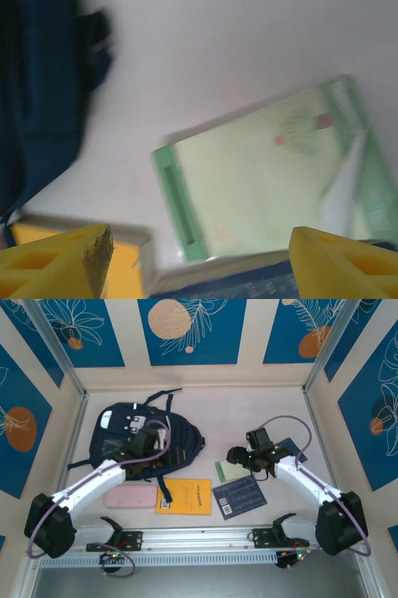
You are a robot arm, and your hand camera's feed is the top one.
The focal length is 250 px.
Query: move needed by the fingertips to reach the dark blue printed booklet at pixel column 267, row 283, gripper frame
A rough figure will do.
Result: right by 5 cm, then down by 9 cm, then forward by 4 cm
